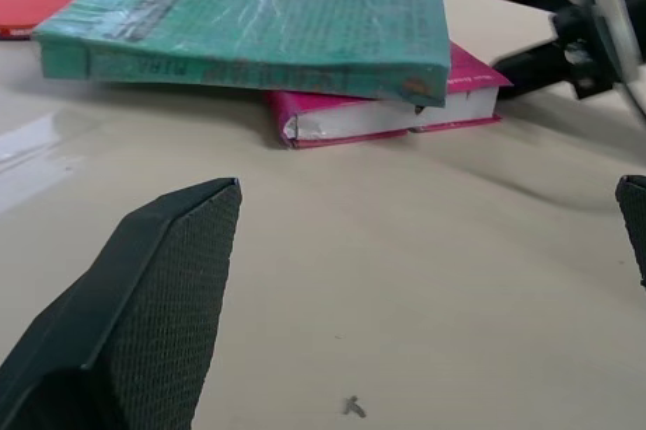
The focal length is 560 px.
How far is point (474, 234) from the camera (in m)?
0.27
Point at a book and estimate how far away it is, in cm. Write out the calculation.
Pixel: (173, 18)
Edges: (59, 11), (449, 40)
Apparent span = √((449 - 59)² + (40 - 11)²) = 391 px
True span ≈ 24.2 cm
Distance from the camera = focal length · true span / apparent span = 560 · 24.2 / 391 = 34.7 cm
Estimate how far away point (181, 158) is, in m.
0.29
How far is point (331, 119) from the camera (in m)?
0.32
